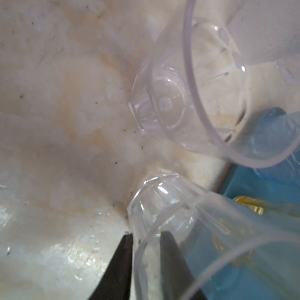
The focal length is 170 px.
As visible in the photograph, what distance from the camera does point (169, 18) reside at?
152 mm

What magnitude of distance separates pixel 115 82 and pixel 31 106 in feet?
0.203

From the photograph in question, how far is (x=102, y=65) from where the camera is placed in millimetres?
129

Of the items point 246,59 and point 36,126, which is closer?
point 36,126

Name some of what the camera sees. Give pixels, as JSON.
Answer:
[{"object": "clear faceted glass", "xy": [163, 205]}]

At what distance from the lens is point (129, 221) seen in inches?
5.70

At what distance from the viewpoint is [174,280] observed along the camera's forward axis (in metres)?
0.064

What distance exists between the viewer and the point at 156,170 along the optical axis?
0.503 feet

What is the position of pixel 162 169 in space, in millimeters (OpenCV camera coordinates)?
(11, 17, 156)

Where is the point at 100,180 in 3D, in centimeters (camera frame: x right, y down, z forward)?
(-3.9, 2.2, 13.2)

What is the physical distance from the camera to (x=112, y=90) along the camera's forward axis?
0.436ft

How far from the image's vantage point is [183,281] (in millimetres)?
64

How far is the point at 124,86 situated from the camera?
0.449 ft

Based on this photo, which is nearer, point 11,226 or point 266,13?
point 11,226

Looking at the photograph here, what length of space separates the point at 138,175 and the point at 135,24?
118 millimetres

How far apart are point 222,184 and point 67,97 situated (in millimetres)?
172

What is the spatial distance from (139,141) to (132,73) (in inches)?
2.11

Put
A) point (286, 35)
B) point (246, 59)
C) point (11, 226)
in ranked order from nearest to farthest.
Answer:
point (11, 226), point (286, 35), point (246, 59)
